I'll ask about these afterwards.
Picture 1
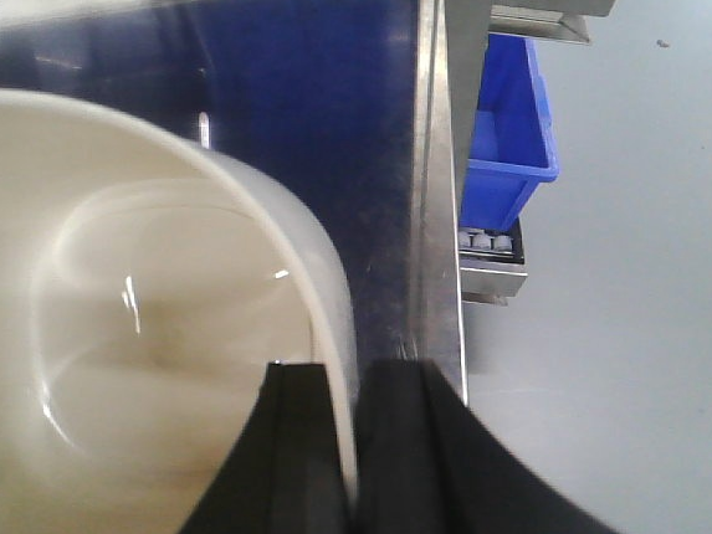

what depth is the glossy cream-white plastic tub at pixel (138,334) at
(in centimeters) About 18.6 centimetres.
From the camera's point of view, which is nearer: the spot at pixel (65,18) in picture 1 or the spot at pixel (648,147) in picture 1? The spot at pixel (65,18) in picture 1.
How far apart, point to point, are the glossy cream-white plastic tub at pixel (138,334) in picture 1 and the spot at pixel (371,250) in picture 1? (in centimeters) About 19.9 centimetres.
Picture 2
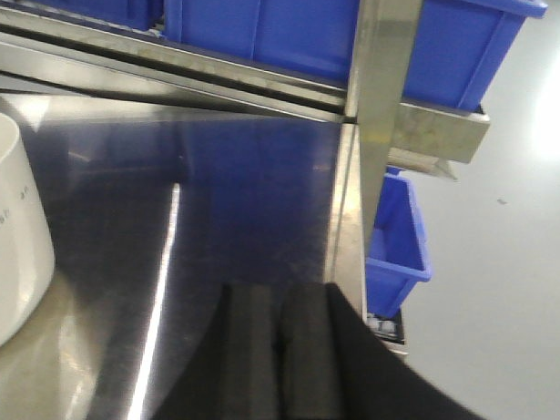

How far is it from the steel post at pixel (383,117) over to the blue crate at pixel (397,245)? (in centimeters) About 70.5 centimetres.
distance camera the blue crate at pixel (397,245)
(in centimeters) About 119.5 centimetres.
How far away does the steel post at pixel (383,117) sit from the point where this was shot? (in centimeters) About 54.5 centimetres.
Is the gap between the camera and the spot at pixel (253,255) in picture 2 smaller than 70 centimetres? Yes.
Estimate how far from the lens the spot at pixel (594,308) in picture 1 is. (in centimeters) About 125.8 centimetres.
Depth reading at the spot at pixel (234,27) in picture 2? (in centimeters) About 55.3 centimetres.
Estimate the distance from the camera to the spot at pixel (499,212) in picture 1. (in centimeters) About 104.8 centimetres.
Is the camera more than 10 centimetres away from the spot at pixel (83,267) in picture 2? Yes.
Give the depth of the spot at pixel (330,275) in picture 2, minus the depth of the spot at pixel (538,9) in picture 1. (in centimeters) -23.1 centimetres.
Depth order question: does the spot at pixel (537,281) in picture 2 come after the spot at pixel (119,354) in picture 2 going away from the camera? Yes.
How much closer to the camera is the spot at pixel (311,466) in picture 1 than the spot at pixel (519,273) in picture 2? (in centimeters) 150.0 centimetres.
